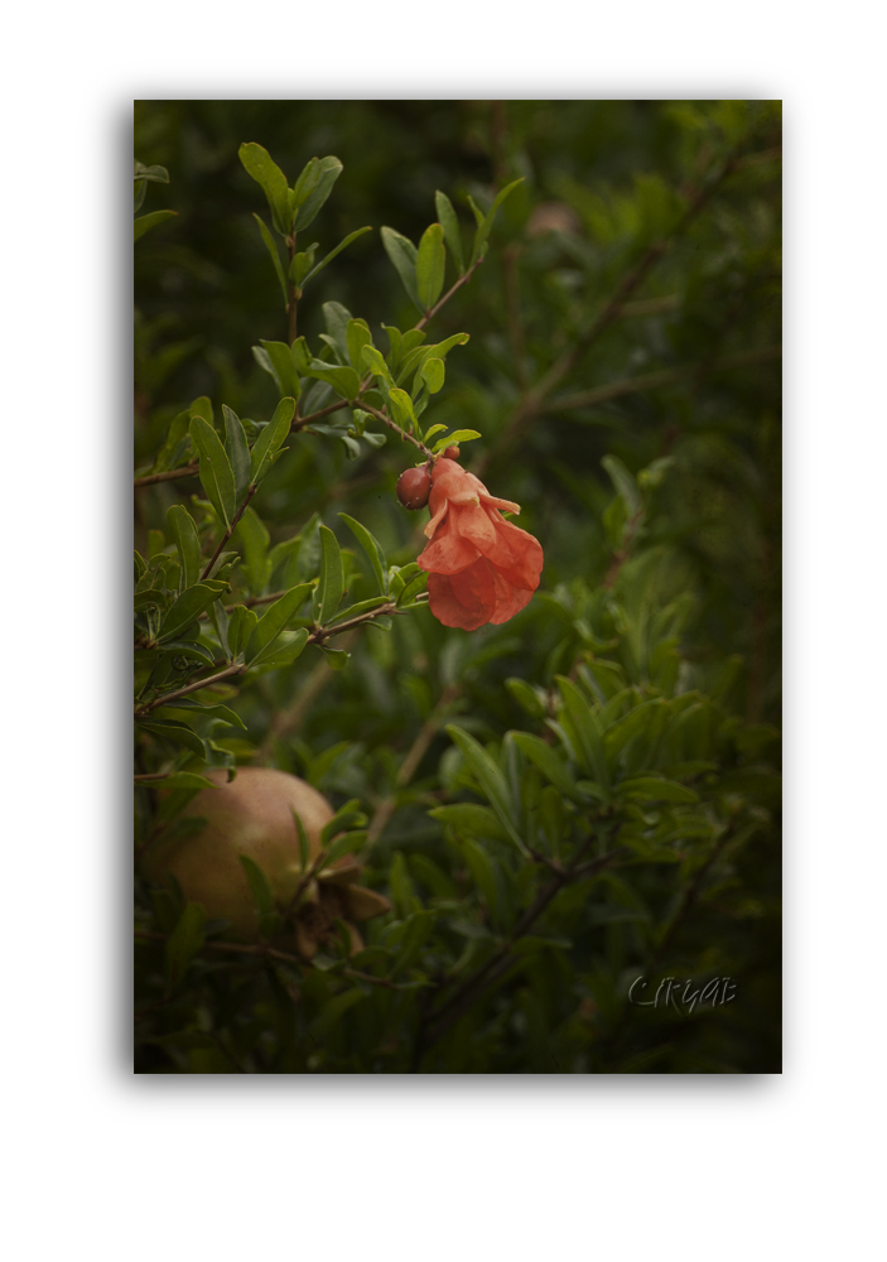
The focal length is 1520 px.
Please determine how far apart the pomegranate flower @ (475, 553) and the ripe pomegranate @ (273, 851) are. I need it in inches. Answer in JSON. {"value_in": 6.7}
Tell me the distance between the glossy green leaf @ (488, 781) and point (299, 829). I need it in inches. Answer in JSON. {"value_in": 3.2}
Please verify whether the lens is less than 40 in from point (599, 836). Answer in JSON. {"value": true}
